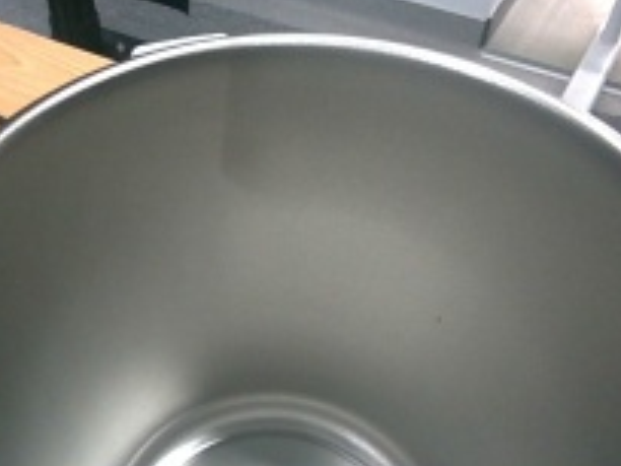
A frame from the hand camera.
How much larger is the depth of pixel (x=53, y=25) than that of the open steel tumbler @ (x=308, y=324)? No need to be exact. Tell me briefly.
Depth difference is 142 centimeters.
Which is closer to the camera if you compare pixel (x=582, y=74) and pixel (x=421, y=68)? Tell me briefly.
Closer: pixel (x=421, y=68)
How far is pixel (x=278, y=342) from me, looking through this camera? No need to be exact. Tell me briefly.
Roughly 12 centimeters.
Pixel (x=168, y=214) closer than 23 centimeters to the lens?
yep
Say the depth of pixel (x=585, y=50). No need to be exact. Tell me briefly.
Somewhere near 179 centimeters.
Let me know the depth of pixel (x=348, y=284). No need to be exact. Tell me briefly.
It's 11 centimeters away.
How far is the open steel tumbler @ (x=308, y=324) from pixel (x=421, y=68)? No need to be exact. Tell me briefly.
5 centimeters or so.
